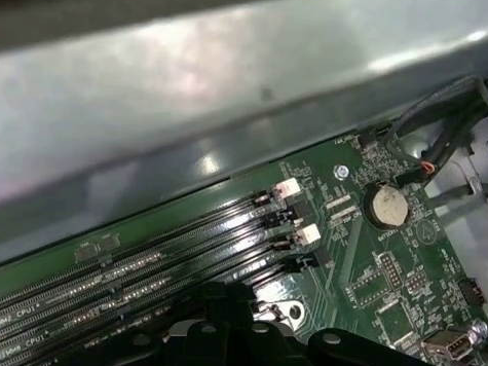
Width-wise, the coin battery comes in at 2.3 cm.
